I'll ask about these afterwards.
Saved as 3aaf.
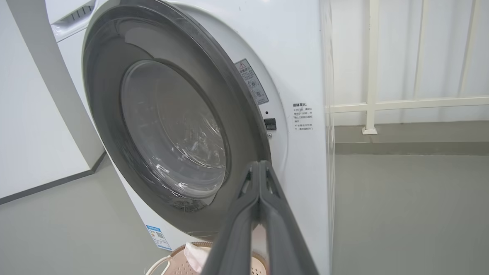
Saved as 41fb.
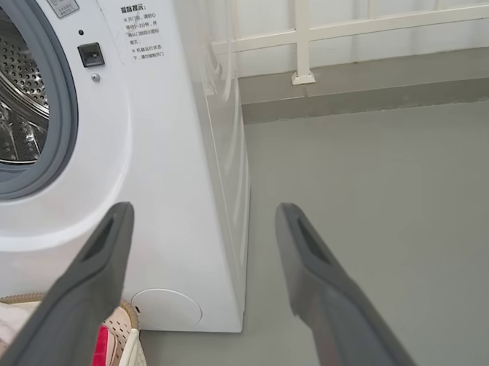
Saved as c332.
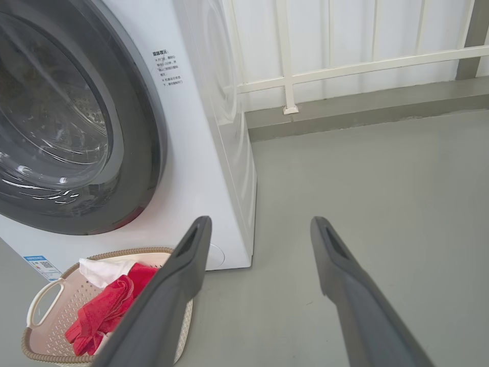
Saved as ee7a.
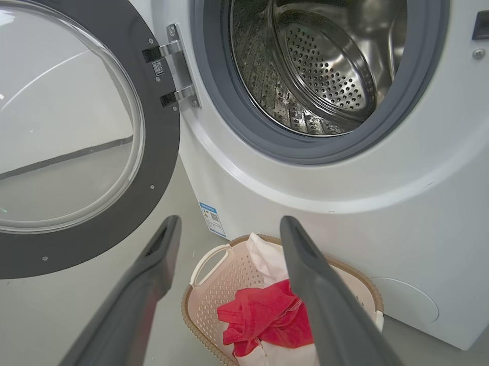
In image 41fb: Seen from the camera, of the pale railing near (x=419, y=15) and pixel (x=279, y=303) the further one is the pale railing near (x=419, y=15).
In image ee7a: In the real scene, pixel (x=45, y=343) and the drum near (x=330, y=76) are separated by 100.1 centimeters, point to point.
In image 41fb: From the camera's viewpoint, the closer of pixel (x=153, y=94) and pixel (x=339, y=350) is pixel (x=339, y=350).
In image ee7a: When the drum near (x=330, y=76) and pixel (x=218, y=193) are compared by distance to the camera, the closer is pixel (x=218, y=193).
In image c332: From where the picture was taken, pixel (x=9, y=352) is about 57.7 centimeters away.
